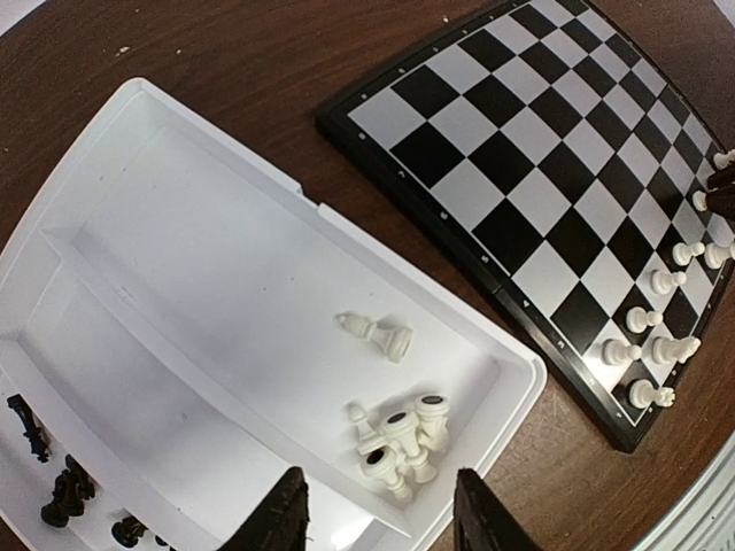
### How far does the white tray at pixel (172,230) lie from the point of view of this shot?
20.0 centimeters from the camera.

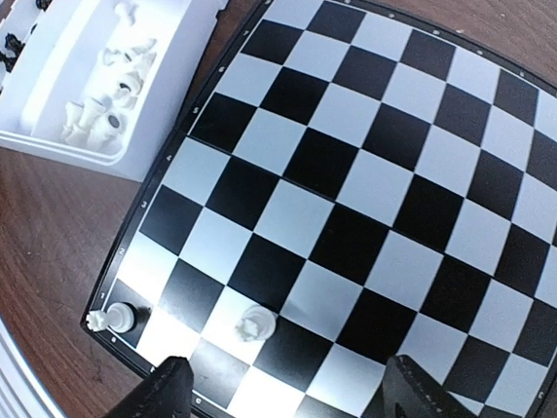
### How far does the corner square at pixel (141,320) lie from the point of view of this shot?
17.3 centimeters from the camera.

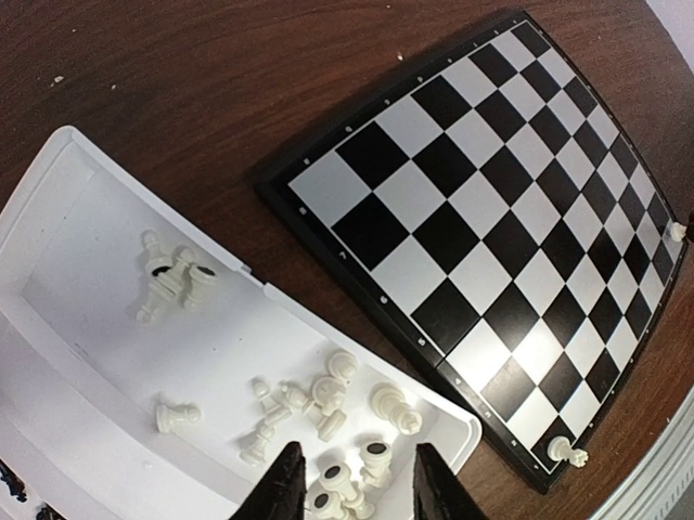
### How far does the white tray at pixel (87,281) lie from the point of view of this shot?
17.3 centimeters from the camera.

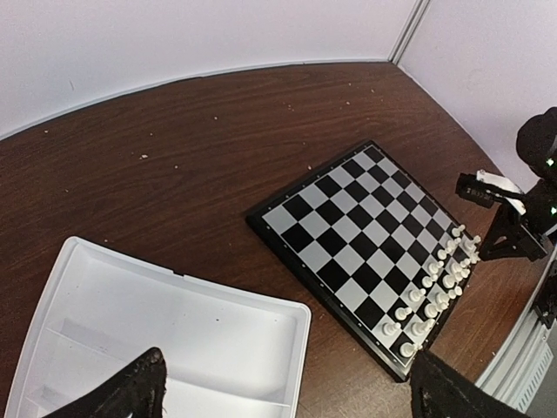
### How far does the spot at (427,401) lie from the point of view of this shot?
7.7 centimeters from the camera.

